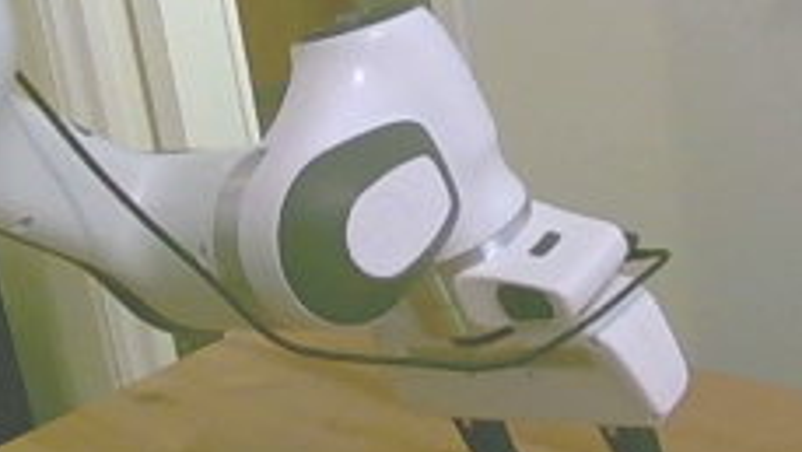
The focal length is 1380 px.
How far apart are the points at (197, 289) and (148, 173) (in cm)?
7.0
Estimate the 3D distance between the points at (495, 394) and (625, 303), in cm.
11.6
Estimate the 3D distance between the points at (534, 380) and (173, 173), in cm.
22.7
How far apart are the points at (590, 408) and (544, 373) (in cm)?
3.1
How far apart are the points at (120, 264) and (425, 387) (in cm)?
21.4
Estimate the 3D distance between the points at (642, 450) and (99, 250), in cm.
31.6
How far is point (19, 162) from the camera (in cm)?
63.6
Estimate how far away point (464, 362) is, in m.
0.795
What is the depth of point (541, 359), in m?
0.759
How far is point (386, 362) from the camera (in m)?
0.835
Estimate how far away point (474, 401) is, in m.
0.808
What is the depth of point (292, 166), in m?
0.646
